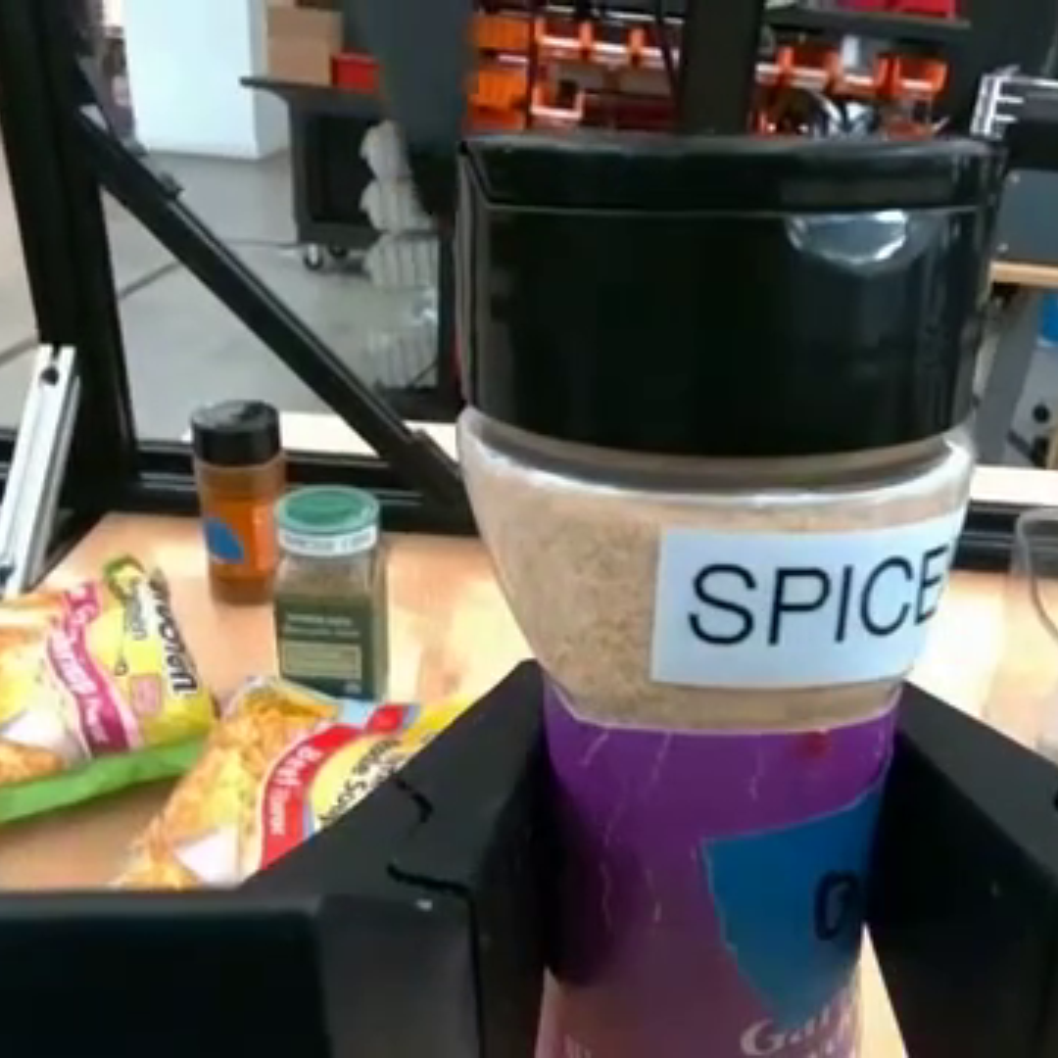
**How far does the black lid near [724, 283] extend at its longest? I need it in centimeters. Just the number.**
4

**Given the black lid near [724, 283] and the yellow snack packet near [307, 747], return the one farther from the camera.**
yellow snack packet

**Jaw opening for the black lid near [724, 283]? I need it in centimeters. Just the number.**
2

